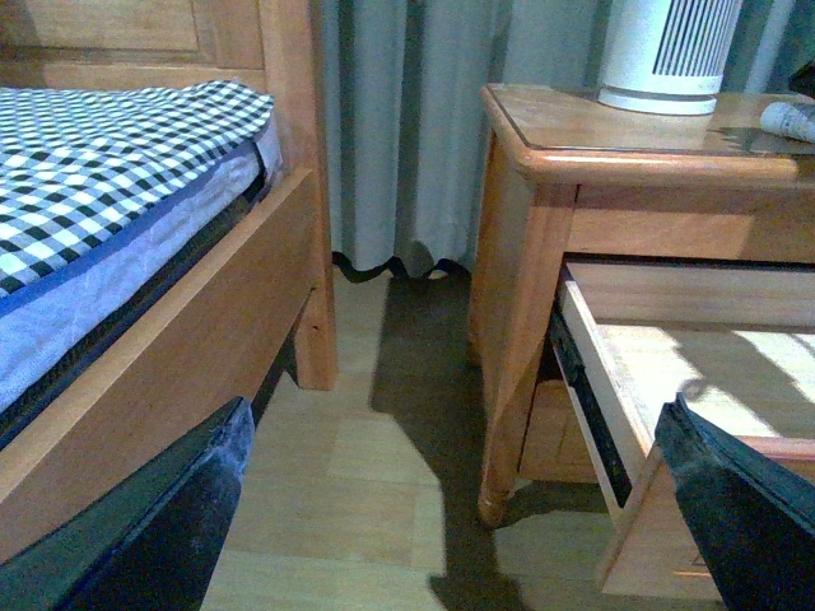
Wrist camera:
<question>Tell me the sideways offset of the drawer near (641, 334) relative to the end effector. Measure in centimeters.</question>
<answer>Roughly 19 centimeters right for the drawer near (641, 334).</answer>
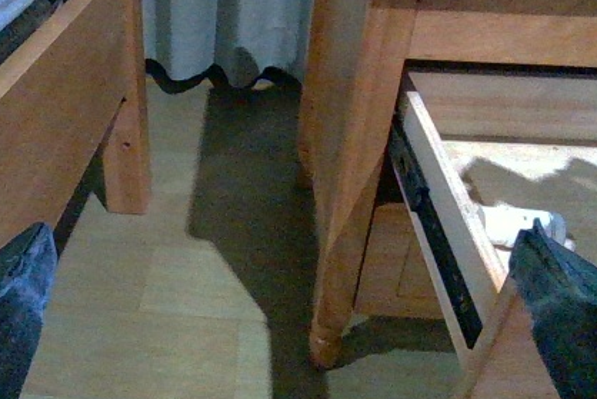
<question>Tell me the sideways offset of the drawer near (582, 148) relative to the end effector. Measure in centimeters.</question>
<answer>Roughly 27 centimeters right for the drawer near (582, 148).</answer>
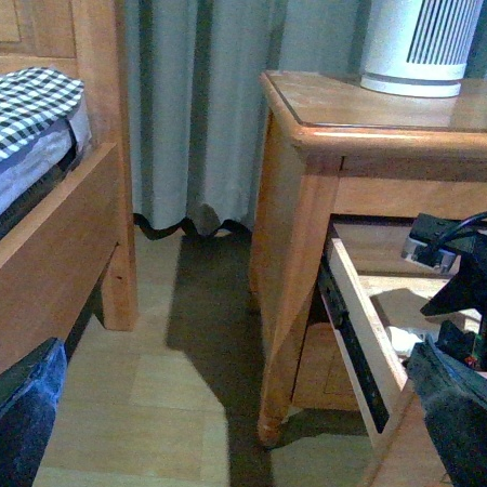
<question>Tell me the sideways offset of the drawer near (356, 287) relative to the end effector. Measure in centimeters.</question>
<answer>Roughly 12 centimeters right for the drawer near (356, 287).</answer>
